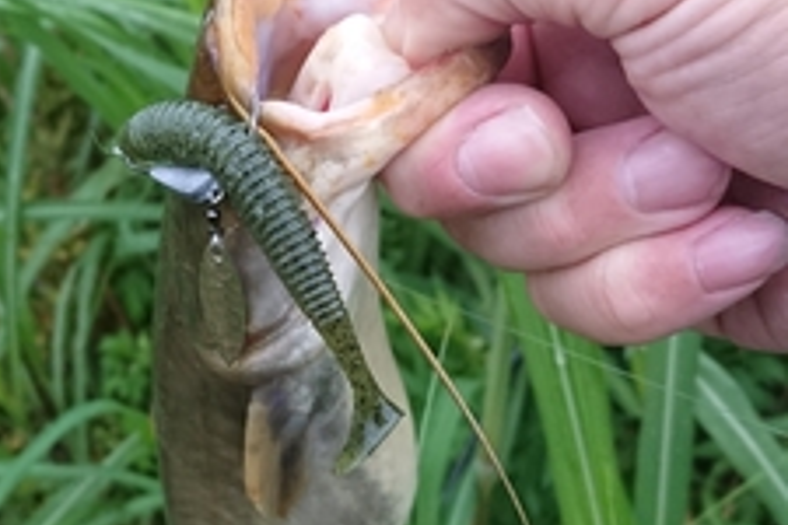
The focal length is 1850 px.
Taking the spot at (365, 96) as the closer one, how much farther is the spot at (565, 369)? In centimeters, please. Leave out the unit.
Answer: 7.1
Taking the fishing lure at (274, 229) as the closer one, how much farther is the spot at (365, 5)? In centimeters, please. Leave out the unit.
Answer: 5.9
Distance of the spot at (786, 99) from the lens? In centimeters, please. Leave out the unit.
Answer: 31.7
